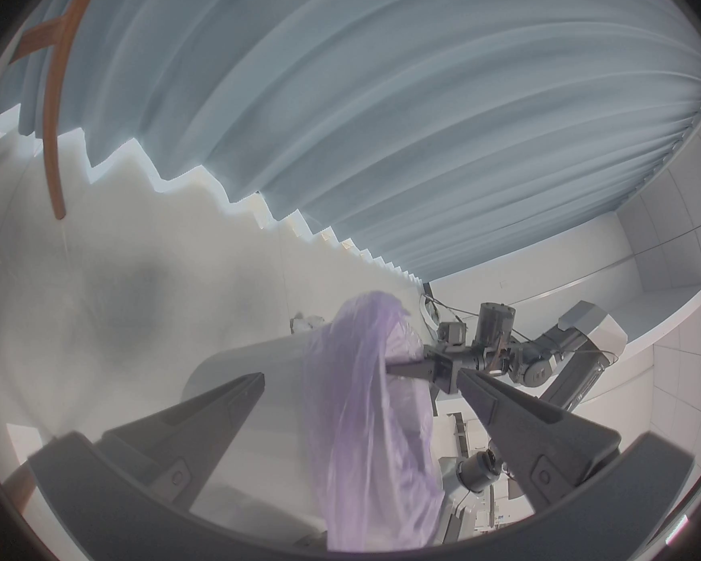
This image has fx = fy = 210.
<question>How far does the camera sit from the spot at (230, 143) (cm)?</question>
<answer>About 42.3 cm</answer>
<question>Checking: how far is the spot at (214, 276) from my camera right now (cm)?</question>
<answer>About 48.4 cm</answer>
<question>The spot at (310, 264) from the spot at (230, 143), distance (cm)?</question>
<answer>About 51.1 cm</answer>
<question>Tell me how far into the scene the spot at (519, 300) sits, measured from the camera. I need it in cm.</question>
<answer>About 191.9 cm</answer>
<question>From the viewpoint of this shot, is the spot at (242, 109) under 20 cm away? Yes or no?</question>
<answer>No</answer>
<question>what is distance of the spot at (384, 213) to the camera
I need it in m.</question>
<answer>About 0.865 m</answer>
